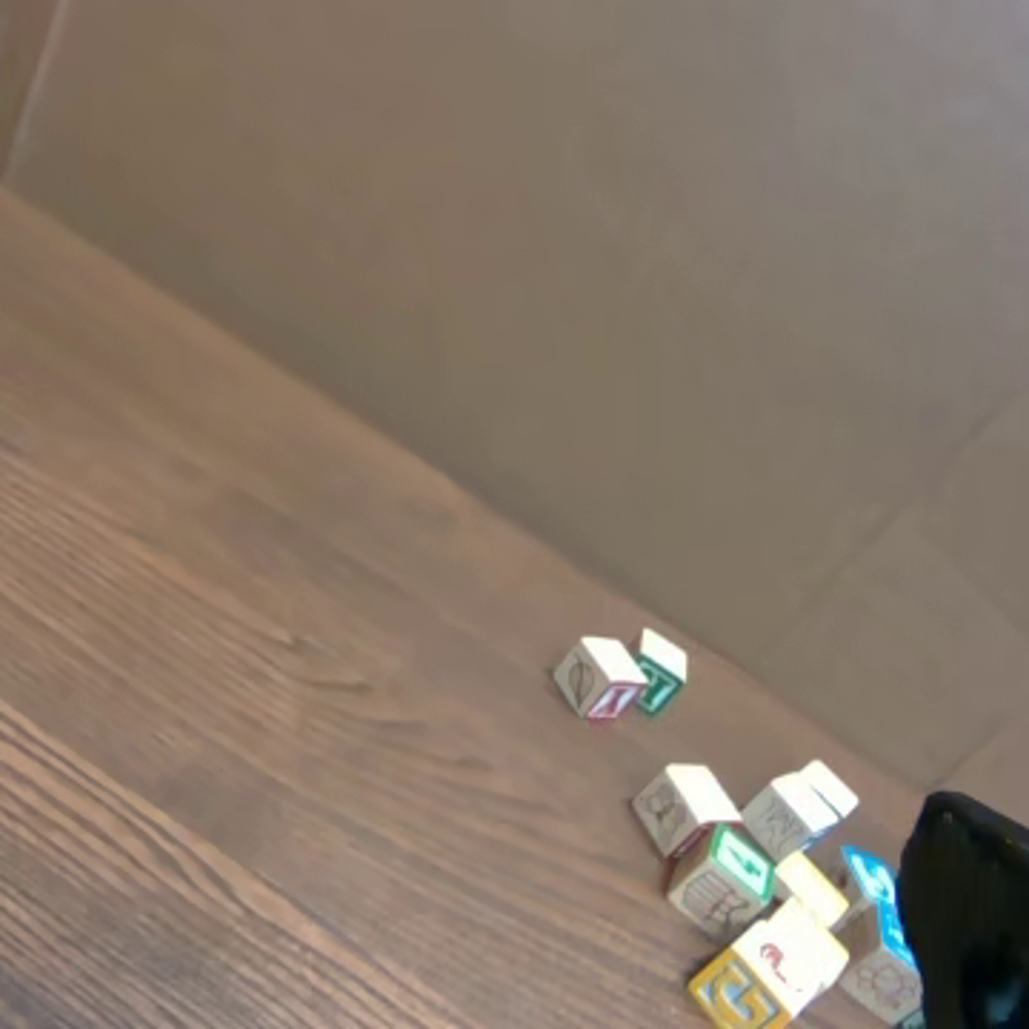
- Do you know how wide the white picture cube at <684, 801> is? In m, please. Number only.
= 0.04
